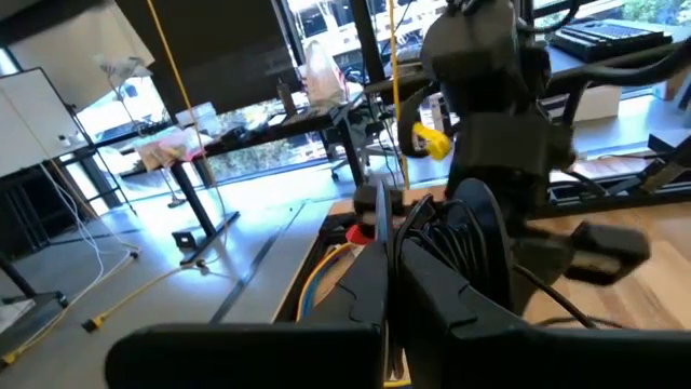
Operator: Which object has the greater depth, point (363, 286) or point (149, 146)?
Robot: point (149, 146)
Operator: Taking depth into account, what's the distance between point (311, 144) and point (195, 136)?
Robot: roughly 5.3 ft
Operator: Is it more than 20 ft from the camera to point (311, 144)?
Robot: no
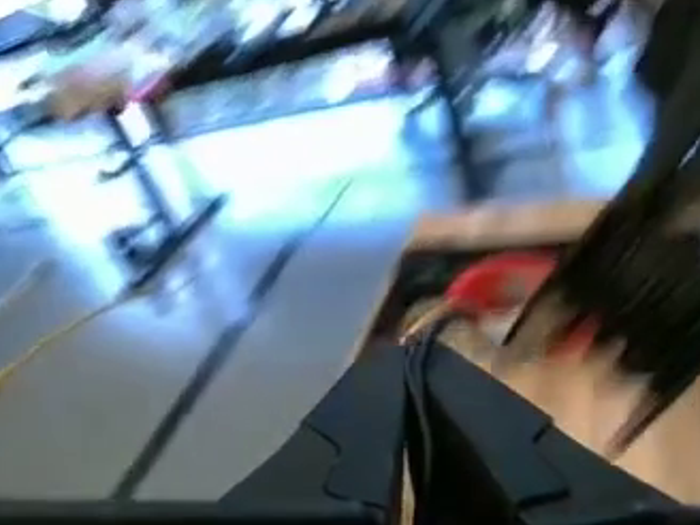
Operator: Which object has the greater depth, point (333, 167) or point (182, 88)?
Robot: point (333, 167)
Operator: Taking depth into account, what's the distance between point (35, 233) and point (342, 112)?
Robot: roughly 6.0 ft
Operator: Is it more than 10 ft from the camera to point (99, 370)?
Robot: no
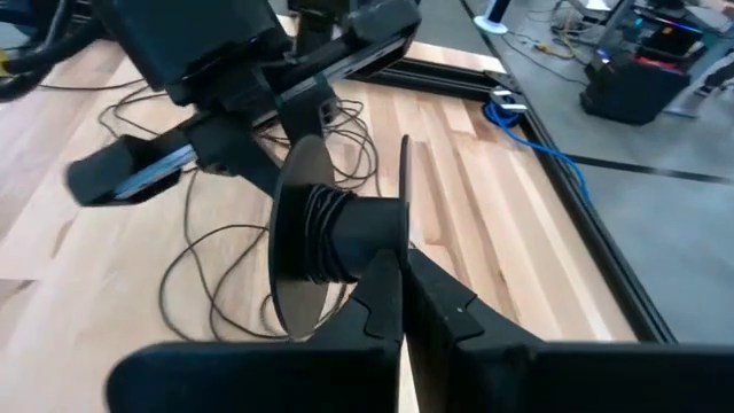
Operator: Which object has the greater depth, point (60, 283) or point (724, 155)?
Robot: point (724, 155)
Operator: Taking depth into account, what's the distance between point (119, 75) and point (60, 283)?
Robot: roughly 1.0 ft
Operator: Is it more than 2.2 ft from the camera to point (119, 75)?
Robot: no
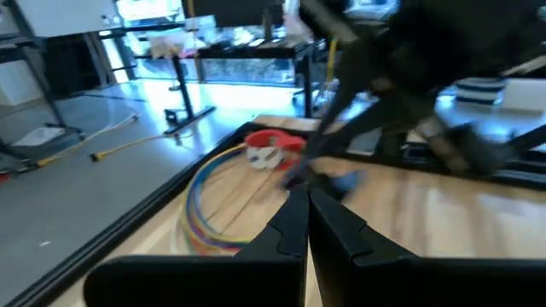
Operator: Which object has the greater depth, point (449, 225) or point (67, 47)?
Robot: point (67, 47)
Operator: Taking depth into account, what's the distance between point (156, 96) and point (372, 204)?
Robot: roughly 13.8 ft
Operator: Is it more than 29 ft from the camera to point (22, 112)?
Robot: no
